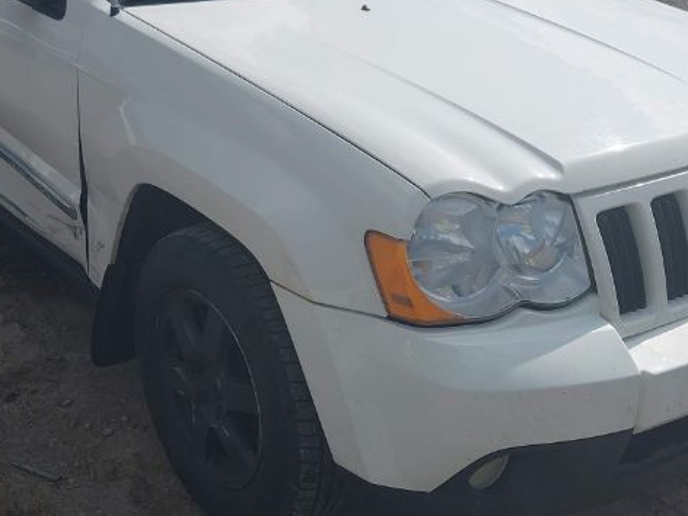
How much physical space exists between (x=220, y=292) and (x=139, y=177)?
0.48 meters

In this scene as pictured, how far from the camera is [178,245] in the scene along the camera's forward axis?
2.77 meters

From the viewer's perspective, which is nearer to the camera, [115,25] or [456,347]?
[456,347]

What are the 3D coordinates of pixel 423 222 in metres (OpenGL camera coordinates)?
(0.17, 0.08, -2.31)

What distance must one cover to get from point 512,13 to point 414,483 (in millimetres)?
1629

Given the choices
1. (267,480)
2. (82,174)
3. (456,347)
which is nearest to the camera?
(456,347)

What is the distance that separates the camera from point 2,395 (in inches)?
145

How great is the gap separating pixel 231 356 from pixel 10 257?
236 cm

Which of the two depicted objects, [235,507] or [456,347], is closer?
[456,347]

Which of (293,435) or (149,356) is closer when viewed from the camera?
(293,435)

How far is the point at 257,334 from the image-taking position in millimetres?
2540

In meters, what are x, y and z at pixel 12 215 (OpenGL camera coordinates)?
(-1.20, 0.16, -3.89)

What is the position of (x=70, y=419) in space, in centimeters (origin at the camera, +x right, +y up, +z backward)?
(-90, -53, -357)

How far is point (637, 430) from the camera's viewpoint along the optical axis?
239 cm

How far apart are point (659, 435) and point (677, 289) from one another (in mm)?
338

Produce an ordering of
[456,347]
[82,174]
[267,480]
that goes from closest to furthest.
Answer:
[456,347], [267,480], [82,174]

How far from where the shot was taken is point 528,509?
8.05ft

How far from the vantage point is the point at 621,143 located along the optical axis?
2.50 meters

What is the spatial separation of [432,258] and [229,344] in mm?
674

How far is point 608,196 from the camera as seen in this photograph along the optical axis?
242 centimetres

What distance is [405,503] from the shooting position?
95.9 inches

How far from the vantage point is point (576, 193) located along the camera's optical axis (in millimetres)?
2380

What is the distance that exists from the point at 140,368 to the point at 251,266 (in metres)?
0.70
